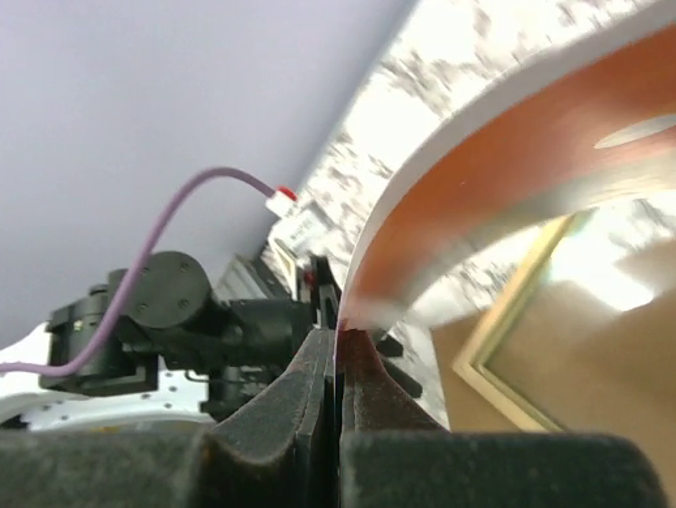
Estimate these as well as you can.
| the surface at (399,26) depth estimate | 30.8 inches |
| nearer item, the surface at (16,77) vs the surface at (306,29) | the surface at (16,77) |
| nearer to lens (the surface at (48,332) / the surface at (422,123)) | the surface at (48,332) |
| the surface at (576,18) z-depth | 21.4 inches |
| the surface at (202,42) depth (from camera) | 26.2 inches |
